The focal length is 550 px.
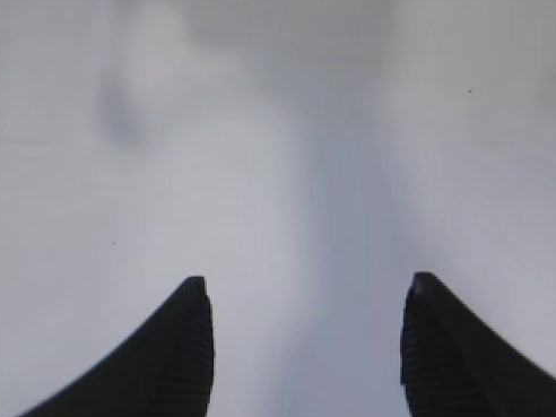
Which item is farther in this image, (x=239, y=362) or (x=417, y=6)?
(x=239, y=362)

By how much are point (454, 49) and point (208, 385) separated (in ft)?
0.710

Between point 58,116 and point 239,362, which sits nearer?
point 58,116

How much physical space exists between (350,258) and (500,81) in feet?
0.390

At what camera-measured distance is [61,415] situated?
0.073m

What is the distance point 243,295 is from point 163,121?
3.90 inches

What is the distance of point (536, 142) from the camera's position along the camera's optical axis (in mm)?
283

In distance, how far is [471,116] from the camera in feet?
0.911

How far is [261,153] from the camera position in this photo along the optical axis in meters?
0.278

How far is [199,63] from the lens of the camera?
0.265 m

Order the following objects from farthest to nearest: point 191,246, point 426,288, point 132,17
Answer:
point 191,246 > point 132,17 > point 426,288

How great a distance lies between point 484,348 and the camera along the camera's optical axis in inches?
3.40

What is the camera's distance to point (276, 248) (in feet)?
0.955

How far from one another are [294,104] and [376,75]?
44 mm

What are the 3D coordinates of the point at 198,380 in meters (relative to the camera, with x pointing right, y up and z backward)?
(-0.015, -0.032, -0.106)

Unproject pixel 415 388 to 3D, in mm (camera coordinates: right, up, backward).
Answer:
(27, -35, -111)

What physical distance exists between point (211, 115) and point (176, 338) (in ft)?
0.628

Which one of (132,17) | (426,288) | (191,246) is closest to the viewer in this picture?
(426,288)

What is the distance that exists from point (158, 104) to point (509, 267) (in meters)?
0.204

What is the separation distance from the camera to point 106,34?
0.259 m

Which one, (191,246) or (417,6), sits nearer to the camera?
(417,6)

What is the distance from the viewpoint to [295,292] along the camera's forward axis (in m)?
0.298

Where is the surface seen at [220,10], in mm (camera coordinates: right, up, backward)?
(-27, 93, -259)
